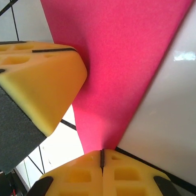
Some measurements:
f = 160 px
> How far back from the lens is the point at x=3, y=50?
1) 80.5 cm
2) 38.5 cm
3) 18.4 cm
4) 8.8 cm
4
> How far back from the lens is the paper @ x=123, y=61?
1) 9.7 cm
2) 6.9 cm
2
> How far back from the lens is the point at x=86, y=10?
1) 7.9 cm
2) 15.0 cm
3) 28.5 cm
1
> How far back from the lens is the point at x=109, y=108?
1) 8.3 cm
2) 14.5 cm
1
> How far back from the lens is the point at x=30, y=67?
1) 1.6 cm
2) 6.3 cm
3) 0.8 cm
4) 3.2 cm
2
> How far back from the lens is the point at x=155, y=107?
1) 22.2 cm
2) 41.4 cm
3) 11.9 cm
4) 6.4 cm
4
